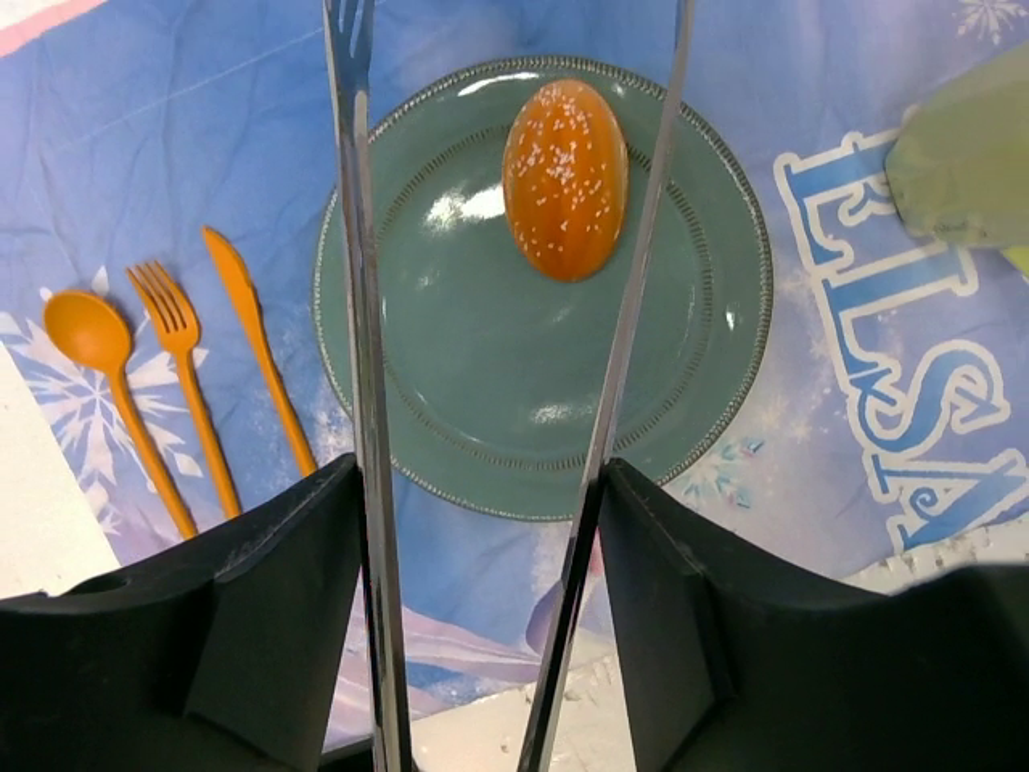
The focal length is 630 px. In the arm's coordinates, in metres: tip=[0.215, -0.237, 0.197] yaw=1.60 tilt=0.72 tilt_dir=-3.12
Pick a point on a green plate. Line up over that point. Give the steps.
Green plate: at (499, 346)
Where the gripper would land: (494, 373)
Error right in the image: about 0.001 m
Error up in the image: about 0.014 m
Image right, in the arm's axes = (cos(yaw), sin(yaw)) = (cos(1.60), sin(1.60)) = (-0.029, 1.000)
Image up, in the arm's axes = (-sin(yaw), cos(yaw)) = (-1.000, -0.029)
Move = error right * image right + error up * image up = 0.001 * (-0.029, 1.000) + 0.014 * (-1.000, -0.029) = (-0.014, 0.001) m
Target = tip + move = (0.215, -0.237) + (-0.014, 0.001) = (0.201, -0.236) m
Length of the move = sqrt((-0.014)^2 + 0.001^2) = 0.014 m
Lined up before the move (within 0.02 m)? 0.014 < 0.02, so yes
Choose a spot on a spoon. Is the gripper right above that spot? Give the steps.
Spoon: at (87, 330)
Where the gripper would land: (494, 373)
Error right in the image: about -0.209 m
Error up in the image: about 0.021 m
Image right, in the arm's axes = (cos(yaw), sin(yaw)) = (cos(1.60), sin(1.60)) = (-0.029, 1.000)
Image up, in the arm's axes = (-sin(yaw), cos(yaw)) = (-1.000, -0.029)
Move = error right * image right + error up * image up = -0.209 * (-0.029, 1.000) + 0.021 * (-1.000, -0.029) = (-0.015, -0.210) m
Target = tip + move = (0.215, -0.237) + (-0.015, -0.210) = (0.200, -0.447) m
Length of the move = sqrt((-0.015)^2 + (-0.210)^2) = 0.211 m
Lined up (within 0.02 m)? 0.211 >= 0.02, so no
